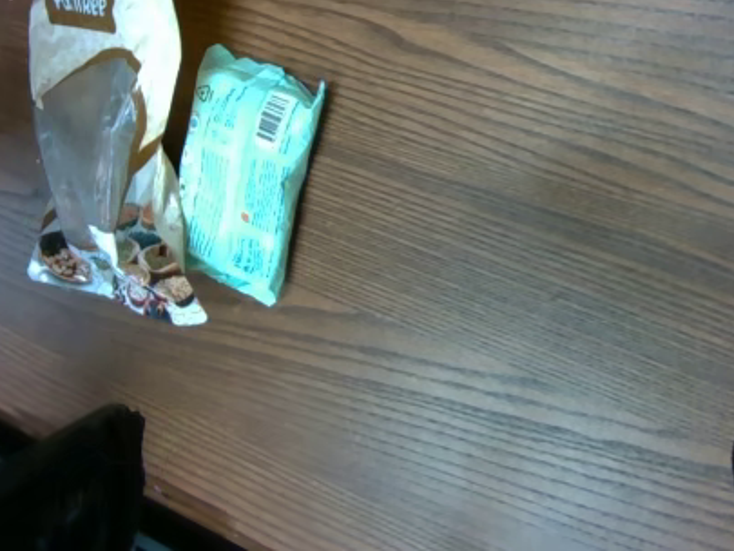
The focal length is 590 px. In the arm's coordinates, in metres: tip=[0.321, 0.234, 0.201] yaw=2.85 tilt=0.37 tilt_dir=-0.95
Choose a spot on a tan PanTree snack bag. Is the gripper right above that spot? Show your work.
Tan PanTree snack bag: at (102, 33)
Where the gripper would land: (576, 210)
Error right in the image ~ -0.240 m
Error up in the image ~ 0.086 m
Image right, in the arm's axes = (cos(yaw), sin(yaw)) = (cos(2.85), sin(2.85)) = (-0.958, 0.287)
Image up, in the arm's axes = (-sin(yaw), cos(yaw)) = (-0.287, -0.958)
Move = error right * image right + error up * image up = -0.240 * (-0.958, 0.287) + 0.086 * (-0.287, -0.958) = (0.205, -0.151) m
Goal = tip + move = (0.321, 0.234) + (0.205, -0.151) = (0.526, 0.083) m
Length of the move = sqrt(0.205**2 + (-0.151)**2) = 0.255 m
Lined up (within 0.02 m)? 0.255 >= 0.02, so no
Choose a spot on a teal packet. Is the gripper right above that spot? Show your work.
Teal packet: at (254, 107)
Where the gripper would land: (576, 210)
Error right in the image ~ -0.167 m
Error up in the image ~ 0.048 m
Image right, in the arm's axes = (cos(yaw), sin(yaw)) = (cos(2.85), sin(2.85)) = (-0.958, 0.287)
Image up, in the arm's axes = (-sin(yaw), cos(yaw)) = (-0.287, -0.958)
Move = error right * image right + error up * image up = -0.167 * (-0.958, 0.287) + 0.048 * (-0.287, -0.958) = (0.146, -0.094) m
Goal = tip + move = (0.321, 0.234) + (0.146, -0.094) = (0.467, 0.140) m
Length of the move = sqrt(0.146**2 + (-0.094)**2) = 0.174 m
Lined up (within 0.02 m)? 0.174 >= 0.02, so no
